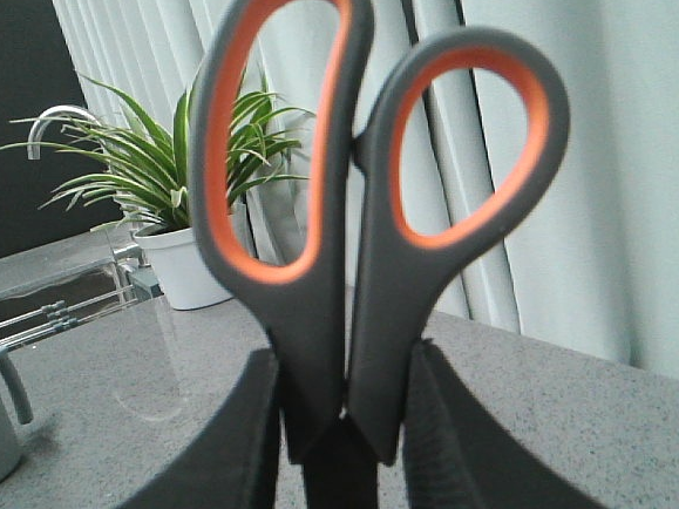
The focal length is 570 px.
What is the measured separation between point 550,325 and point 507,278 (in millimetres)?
62

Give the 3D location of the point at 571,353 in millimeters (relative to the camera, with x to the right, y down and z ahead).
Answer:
(211, 90, 525)

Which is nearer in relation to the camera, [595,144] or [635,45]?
[635,45]

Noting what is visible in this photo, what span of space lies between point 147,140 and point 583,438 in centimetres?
71.2

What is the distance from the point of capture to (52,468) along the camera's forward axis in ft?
1.75

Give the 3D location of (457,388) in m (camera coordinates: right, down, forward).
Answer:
(0.019, 0.022, 0.094)

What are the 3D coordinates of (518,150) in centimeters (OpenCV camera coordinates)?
(16.0, -9.3, 50.9)

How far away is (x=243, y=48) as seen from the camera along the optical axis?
0.11m

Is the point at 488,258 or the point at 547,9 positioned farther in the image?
the point at 488,258

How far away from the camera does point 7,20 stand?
178.3 cm

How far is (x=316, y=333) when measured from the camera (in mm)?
107

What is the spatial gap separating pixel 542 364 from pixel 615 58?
0.27 metres

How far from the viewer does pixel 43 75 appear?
185.4cm

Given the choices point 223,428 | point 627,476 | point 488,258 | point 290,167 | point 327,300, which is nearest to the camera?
point 223,428

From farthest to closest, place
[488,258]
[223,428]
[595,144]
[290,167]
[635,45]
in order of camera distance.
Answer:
[290,167] > [488,258] > [595,144] > [635,45] > [223,428]

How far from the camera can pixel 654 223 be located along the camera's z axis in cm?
46.8

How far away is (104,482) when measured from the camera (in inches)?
19.36

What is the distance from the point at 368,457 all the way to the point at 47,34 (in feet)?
6.91

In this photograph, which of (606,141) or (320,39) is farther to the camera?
(320,39)

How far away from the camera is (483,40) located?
115 millimetres

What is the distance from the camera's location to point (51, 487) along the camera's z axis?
0.51m

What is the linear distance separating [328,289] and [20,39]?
2.08m

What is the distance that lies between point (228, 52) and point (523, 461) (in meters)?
0.09
